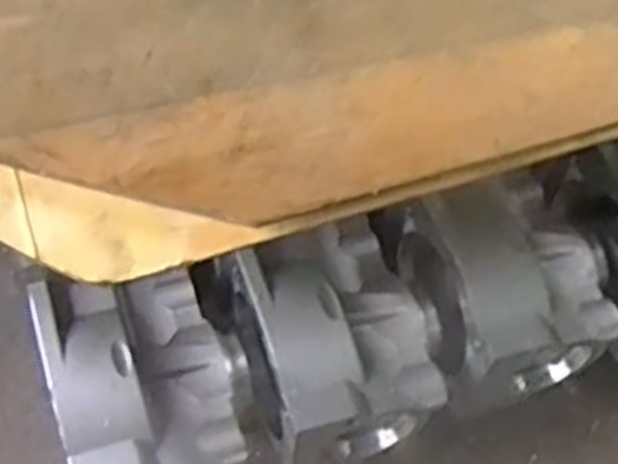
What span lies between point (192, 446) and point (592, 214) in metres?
0.438

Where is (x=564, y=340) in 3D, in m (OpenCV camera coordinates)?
(0.196, 0.083, 0.750)

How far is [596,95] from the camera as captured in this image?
0.595 metres

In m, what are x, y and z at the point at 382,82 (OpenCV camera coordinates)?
(0.045, -0.095, 0.590)

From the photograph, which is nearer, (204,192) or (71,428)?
(204,192)

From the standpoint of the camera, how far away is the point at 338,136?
56.3 centimetres

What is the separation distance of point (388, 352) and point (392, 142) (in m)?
0.224

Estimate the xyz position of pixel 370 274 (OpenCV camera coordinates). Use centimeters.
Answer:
(4.9, 3.4, 77.6)

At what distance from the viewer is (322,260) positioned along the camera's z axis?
29.73 inches

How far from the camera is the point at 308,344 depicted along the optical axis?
27.42 inches

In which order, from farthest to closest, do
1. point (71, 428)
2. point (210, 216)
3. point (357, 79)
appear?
1. point (71, 428)
2. point (357, 79)
3. point (210, 216)

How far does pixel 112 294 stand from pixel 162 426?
0.109 meters

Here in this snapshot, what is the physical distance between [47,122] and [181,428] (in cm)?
25.9

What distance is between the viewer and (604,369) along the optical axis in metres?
1.054

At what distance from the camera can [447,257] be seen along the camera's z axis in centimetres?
76.5

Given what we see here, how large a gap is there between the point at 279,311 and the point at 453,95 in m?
0.213

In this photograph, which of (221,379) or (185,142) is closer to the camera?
(185,142)

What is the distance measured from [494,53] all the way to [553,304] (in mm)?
231

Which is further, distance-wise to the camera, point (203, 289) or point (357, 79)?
point (203, 289)

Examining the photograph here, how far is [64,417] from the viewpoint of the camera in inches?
25.86

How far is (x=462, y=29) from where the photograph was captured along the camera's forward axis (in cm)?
62.0

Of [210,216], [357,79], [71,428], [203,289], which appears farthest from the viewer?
[203,289]

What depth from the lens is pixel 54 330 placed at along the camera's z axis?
691 mm
